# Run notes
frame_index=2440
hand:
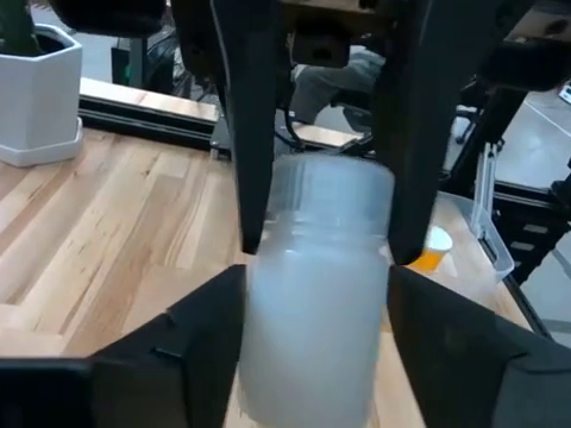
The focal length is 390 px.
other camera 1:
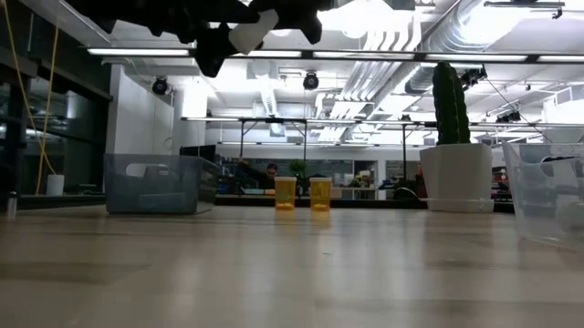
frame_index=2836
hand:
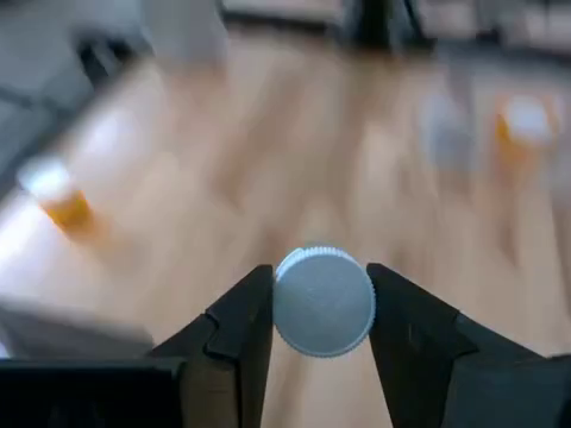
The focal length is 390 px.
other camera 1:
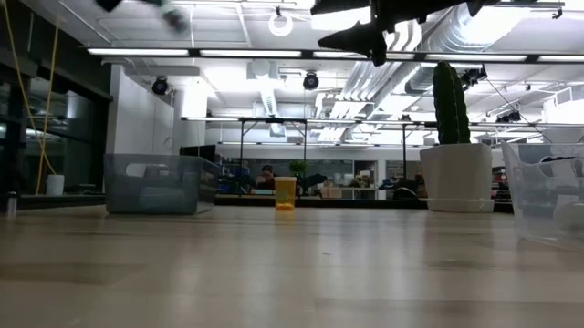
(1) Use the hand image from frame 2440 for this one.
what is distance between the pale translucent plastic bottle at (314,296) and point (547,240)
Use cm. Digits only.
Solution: 79
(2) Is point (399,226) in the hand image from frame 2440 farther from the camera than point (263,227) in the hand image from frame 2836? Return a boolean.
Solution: false
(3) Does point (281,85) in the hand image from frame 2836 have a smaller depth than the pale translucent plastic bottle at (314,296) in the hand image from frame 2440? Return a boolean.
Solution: false
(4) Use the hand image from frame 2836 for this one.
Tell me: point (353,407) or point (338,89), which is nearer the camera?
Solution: point (353,407)
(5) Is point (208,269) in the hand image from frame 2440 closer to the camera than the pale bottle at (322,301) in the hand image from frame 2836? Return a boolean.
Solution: false
